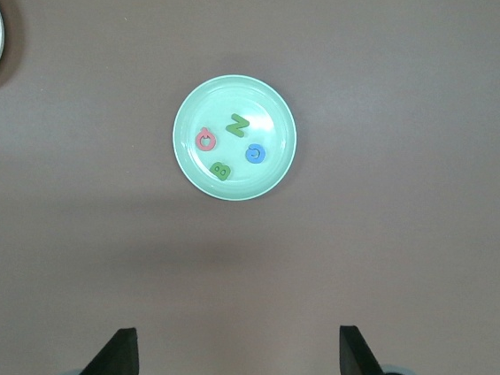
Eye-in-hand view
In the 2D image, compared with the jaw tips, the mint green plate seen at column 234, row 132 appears higher.
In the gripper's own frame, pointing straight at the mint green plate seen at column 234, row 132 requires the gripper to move up.
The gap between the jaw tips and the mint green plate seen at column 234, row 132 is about 446 mm.
